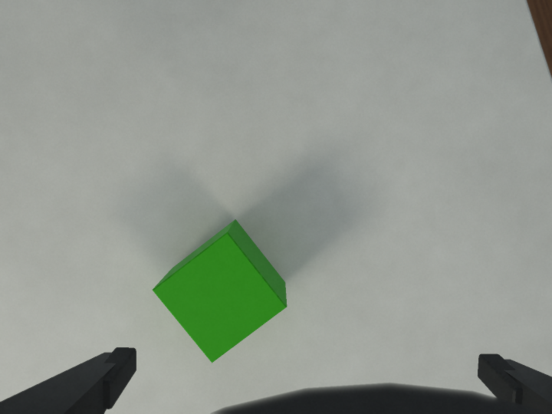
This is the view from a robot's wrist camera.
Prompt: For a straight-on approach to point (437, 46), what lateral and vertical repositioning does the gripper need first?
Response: 7.6 cm to the right and 11.7 cm up, roughly.

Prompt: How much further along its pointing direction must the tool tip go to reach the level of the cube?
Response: Close to 8.2 cm.

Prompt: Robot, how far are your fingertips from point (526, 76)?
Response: Estimated at 20.4 cm.

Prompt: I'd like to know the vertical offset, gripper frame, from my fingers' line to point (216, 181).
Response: 4.6 cm up in the tool frame.

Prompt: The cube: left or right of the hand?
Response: Left, judging by the image.

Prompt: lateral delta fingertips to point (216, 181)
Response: About 4.1 cm to the left.

